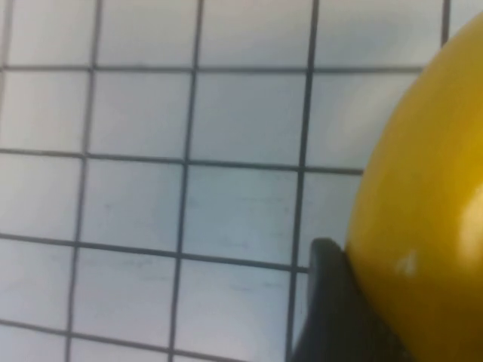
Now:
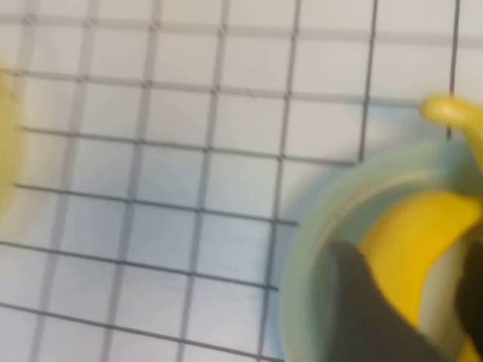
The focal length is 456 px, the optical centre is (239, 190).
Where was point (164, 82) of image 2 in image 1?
out of view
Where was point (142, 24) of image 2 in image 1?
out of view
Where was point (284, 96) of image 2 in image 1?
out of view
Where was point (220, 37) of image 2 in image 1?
out of view
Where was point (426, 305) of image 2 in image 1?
out of view
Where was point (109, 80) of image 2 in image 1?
out of view
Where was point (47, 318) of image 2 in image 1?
out of view
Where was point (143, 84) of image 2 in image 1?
out of view
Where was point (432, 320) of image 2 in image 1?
out of view
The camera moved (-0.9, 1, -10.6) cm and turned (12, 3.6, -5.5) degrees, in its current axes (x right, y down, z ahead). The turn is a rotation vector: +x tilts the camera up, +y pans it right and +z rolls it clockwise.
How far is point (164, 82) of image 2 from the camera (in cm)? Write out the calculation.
In image 1: out of view, so can't triangulate
Depth ≈ 31.3 cm
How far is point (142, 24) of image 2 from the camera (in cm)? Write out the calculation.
In image 1: out of view, so can't triangulate
Depth ≈ 32.1 cm
